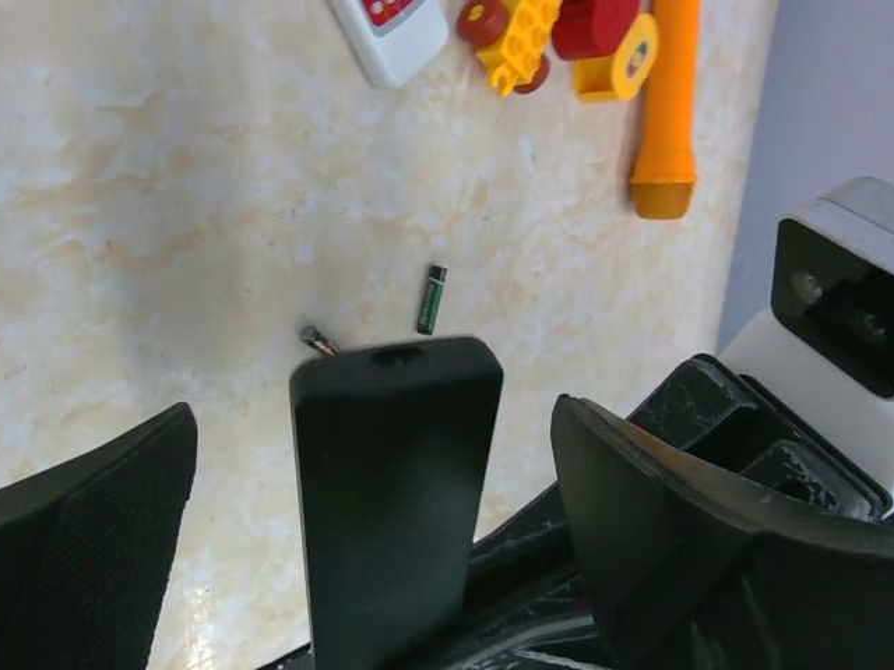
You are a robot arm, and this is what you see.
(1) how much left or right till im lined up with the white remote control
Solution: 0.6 cm right, approximately.
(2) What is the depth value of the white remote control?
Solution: The depth is 29.9 cm.
